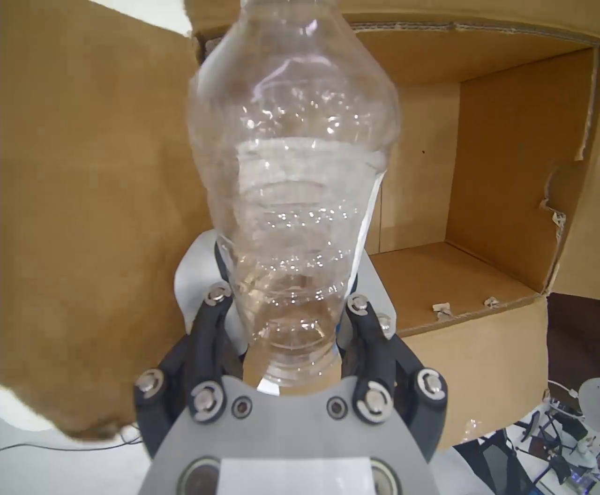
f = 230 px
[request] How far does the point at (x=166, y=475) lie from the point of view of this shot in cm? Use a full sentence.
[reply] The distance between the lens and the point at (x=166, y=475) is 4.7 cm.
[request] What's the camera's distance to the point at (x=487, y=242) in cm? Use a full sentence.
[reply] In this image, the depth of the point at (x=487, y=242) is roughly 28.3 cm.
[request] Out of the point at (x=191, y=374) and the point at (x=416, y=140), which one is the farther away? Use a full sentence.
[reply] Looking at the point at (x=191, y=374) and the point at (x=416, y=140), the one further back is the point at (x=416, y=140).
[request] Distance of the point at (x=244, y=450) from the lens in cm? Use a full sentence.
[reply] The z-distance from the camera to the point at (x=244, y=450) is 5.0 cm.
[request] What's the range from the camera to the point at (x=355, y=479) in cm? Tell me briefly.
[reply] The point at (x=355, y=479) is at a depth of 4.5 cm.
